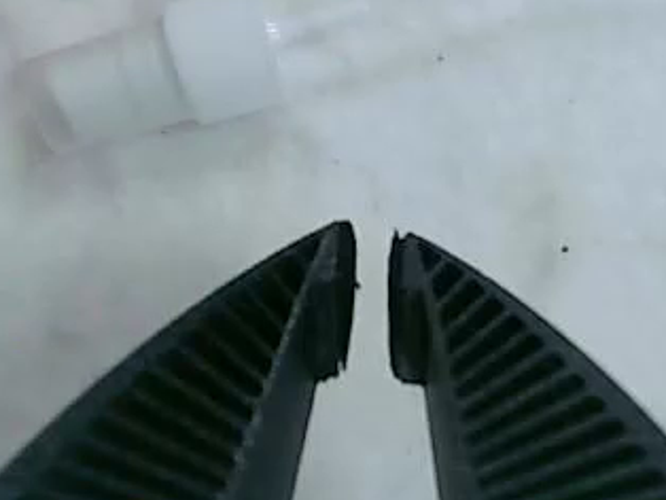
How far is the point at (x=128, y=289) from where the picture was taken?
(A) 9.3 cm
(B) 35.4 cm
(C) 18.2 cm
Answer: (C)
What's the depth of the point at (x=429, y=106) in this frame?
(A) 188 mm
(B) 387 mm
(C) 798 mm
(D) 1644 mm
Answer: (A)
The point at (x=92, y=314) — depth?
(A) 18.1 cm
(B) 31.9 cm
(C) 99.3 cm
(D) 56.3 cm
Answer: (A)
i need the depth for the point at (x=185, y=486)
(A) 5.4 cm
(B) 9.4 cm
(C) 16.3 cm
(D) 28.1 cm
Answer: (B)
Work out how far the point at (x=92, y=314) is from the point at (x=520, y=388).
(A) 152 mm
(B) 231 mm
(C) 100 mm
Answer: (C)
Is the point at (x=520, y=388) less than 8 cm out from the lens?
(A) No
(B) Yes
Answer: (A)
